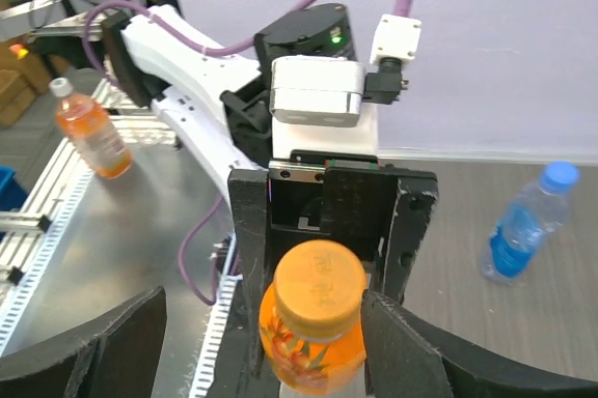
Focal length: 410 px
> distance from fingertips to the blue cap at (560, 176)?
17.1 in
> How far away along the pointing direction is the amber cap at (320, 282) from the gripper fingertips?
0.6 in
> How big is the sideways gap from the hand to the amber cap at (320, 282), and which way?
right 0.9 in
